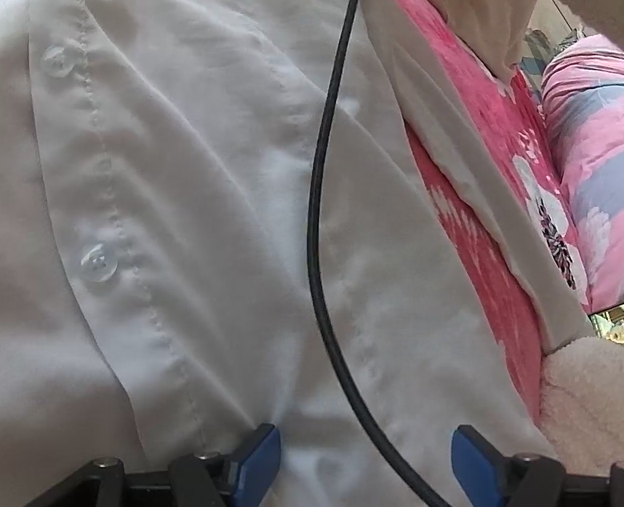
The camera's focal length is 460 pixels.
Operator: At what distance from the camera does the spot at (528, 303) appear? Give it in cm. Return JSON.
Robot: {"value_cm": 35.9}
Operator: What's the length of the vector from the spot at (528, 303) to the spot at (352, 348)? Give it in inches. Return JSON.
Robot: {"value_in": 9.6}
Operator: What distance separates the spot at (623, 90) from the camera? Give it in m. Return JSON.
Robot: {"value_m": 0.789}
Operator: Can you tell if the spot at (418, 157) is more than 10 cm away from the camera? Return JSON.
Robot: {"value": true}
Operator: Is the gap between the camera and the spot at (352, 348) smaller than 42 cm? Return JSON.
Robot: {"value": true}
